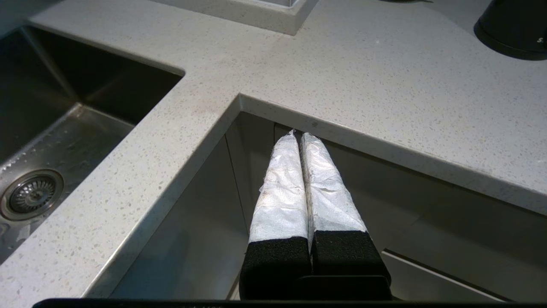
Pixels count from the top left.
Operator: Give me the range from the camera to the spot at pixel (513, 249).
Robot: 46.8 centimeters
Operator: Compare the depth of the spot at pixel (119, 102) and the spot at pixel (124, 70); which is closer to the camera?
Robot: the spot at pixel (124, 70)
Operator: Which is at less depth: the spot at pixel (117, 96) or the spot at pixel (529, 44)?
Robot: the spot at pixel (529, 44)
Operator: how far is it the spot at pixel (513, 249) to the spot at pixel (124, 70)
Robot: 76.4 centimeters
